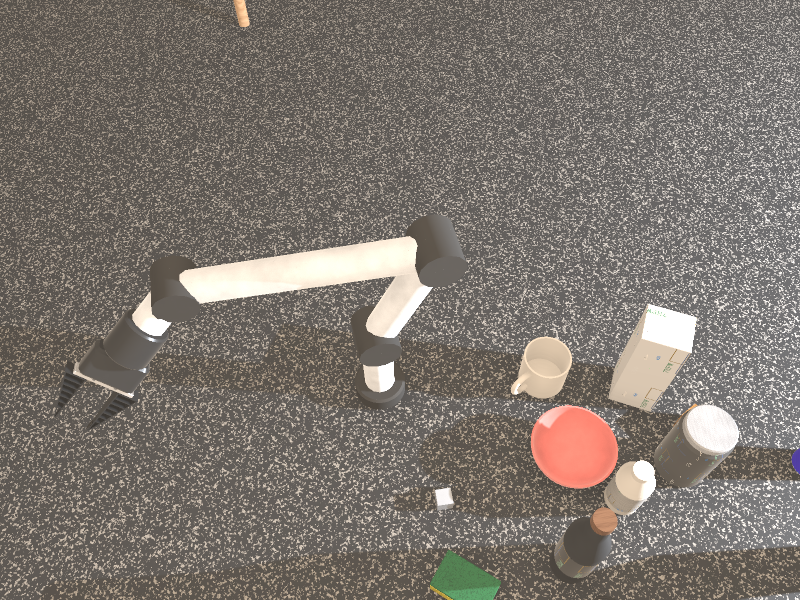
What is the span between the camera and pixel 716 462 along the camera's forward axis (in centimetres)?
98.8

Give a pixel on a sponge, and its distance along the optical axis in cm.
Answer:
(463, 580), 98.5 cm

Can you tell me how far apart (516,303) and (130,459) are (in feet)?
2.433

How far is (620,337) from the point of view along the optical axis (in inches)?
48.95

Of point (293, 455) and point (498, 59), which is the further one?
point (498, 59)

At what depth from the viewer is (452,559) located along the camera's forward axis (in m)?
1.002

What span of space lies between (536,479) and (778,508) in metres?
0.380

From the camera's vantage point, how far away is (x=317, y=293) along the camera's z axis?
4.298ft

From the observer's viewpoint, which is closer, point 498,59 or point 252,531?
point 252,531

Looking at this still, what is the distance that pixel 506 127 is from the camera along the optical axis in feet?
5.124

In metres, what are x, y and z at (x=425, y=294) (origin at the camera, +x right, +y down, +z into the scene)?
(0.036, -0.008, 0.939)

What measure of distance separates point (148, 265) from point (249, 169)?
1.034 feet

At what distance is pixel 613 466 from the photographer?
105.1cm

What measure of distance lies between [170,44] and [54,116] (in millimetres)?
355

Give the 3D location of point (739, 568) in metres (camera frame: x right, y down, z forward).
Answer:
(0.513, 0.405, 1.016)

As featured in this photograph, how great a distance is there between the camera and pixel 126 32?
1.791 m

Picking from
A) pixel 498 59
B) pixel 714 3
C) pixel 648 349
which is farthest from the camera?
pixel 714 3

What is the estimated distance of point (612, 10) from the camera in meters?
1.809
